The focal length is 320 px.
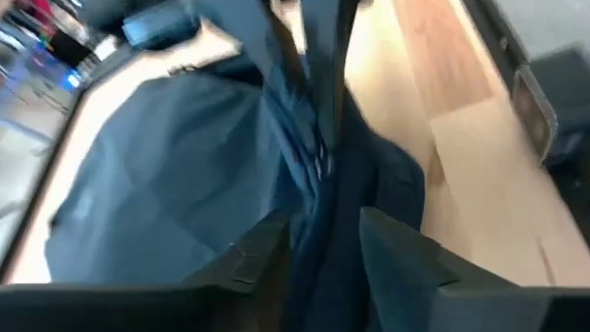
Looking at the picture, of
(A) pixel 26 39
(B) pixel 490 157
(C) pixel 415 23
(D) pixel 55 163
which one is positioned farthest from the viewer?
(A) pixel 26 39

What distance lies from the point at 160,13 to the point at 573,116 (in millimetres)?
202

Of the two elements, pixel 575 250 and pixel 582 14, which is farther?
pixel 582 14

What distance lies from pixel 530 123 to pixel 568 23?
104mm

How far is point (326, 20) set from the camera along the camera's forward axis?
12.6 centimetres

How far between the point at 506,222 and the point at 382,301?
0.462 ft

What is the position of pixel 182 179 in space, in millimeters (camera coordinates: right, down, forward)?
(-75, 9, 212)

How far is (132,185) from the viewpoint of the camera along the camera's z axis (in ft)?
0.731

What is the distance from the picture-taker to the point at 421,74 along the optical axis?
263 millimetres

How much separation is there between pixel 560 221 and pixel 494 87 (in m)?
0.102

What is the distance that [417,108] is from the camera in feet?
0.819

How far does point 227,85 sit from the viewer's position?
23.7 cm

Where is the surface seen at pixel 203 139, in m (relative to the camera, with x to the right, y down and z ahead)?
(-0.064, -0.019, 0.221)

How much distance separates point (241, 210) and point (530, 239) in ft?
0.545

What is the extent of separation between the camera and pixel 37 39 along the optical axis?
10.498ft

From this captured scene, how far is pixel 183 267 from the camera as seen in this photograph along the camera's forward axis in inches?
7.29

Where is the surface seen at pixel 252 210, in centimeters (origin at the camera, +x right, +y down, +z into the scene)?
(-2.5, 2.7, 19.1)

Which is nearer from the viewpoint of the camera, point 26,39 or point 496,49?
point 496,49

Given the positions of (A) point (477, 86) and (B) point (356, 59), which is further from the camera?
(B) point (356, 59)

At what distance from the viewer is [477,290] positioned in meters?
0.055

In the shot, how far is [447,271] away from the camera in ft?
0.204

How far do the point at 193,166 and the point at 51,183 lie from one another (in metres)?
0.564

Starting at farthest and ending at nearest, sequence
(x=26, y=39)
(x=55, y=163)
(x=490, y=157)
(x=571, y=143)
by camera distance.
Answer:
(x=26, y=39)
(x=55, y=163)
(x=490, y=157)
(x=571, y=143)
